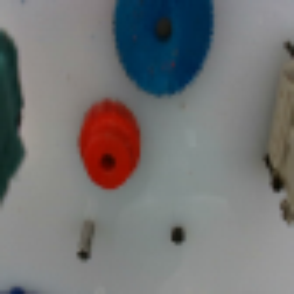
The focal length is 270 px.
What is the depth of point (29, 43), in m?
0.233
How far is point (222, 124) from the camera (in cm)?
24.5
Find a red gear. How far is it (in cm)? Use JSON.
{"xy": [110, 145], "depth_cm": 21.5}
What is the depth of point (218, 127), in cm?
24.6
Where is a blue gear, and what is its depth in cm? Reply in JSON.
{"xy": [162, 40], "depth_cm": 19.9}
